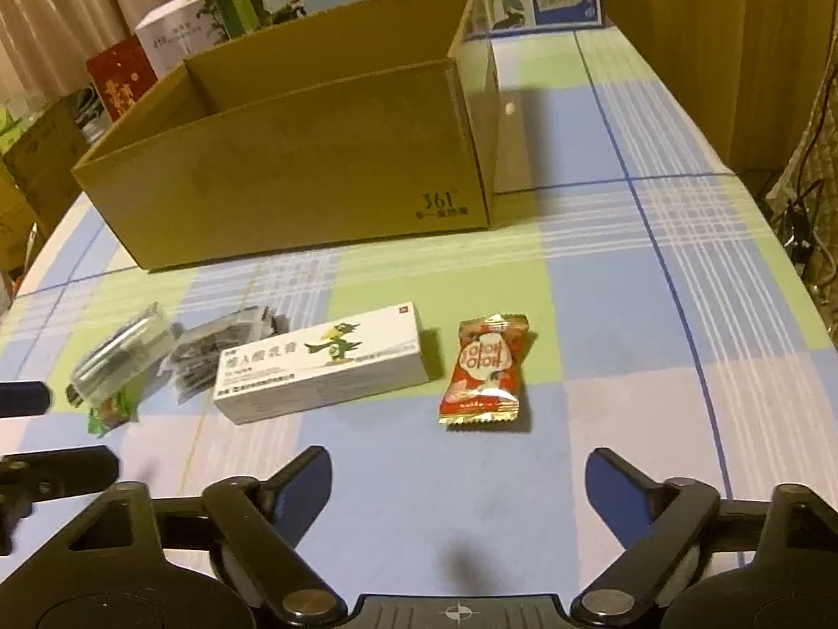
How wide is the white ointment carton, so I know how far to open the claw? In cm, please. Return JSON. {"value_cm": 4.6}
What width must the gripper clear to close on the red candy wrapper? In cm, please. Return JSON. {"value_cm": 3.4}
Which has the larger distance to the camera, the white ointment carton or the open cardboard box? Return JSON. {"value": "open cardboard box"}
